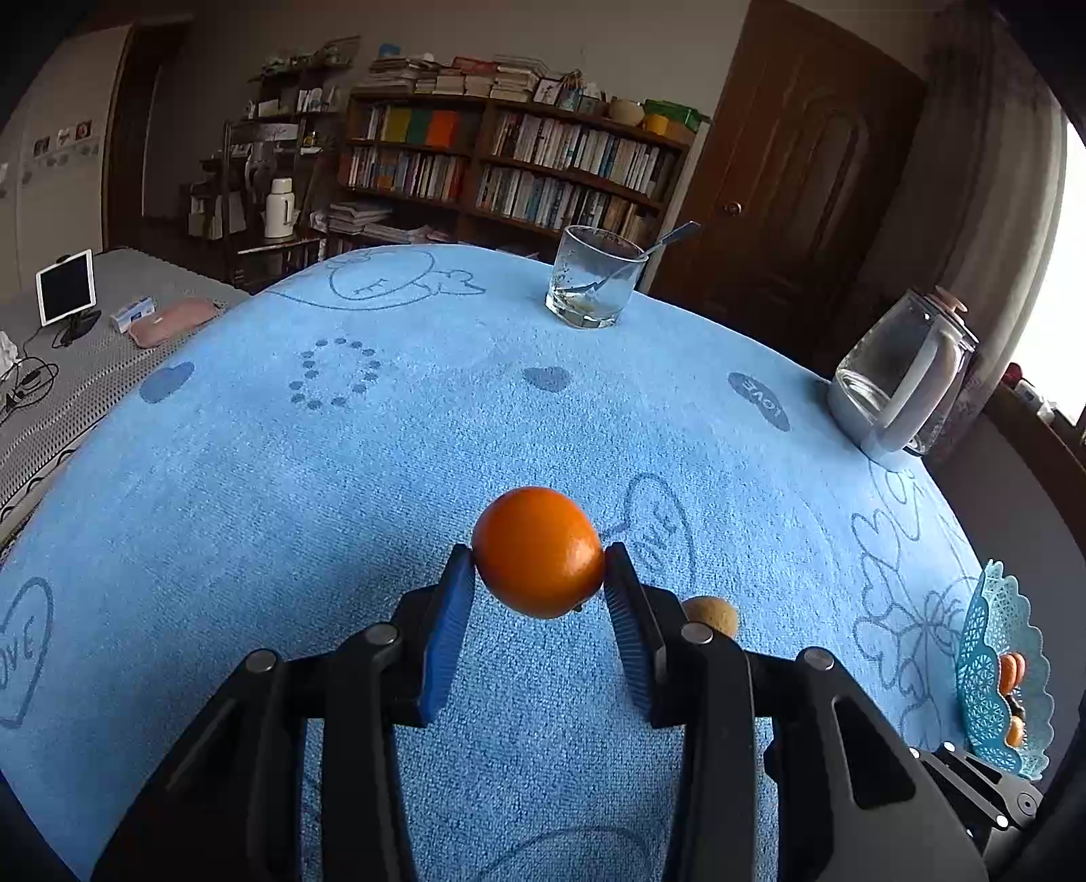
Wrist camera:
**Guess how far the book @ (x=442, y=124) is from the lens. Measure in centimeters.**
About 142.3 cm from the camera.

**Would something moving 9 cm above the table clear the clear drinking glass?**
yep

